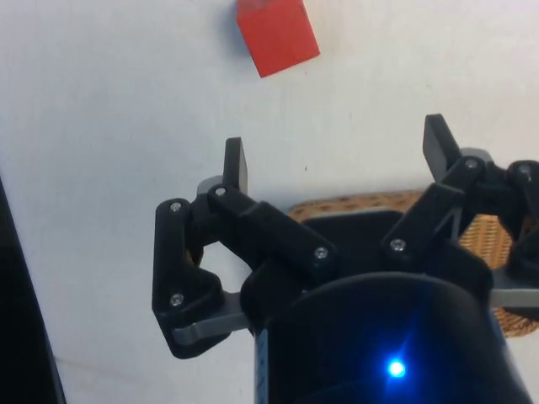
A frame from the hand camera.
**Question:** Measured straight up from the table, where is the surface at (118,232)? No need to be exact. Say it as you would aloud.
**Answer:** zero millimetres

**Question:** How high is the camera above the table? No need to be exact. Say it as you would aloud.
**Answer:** four hundred twenty-five millimetres

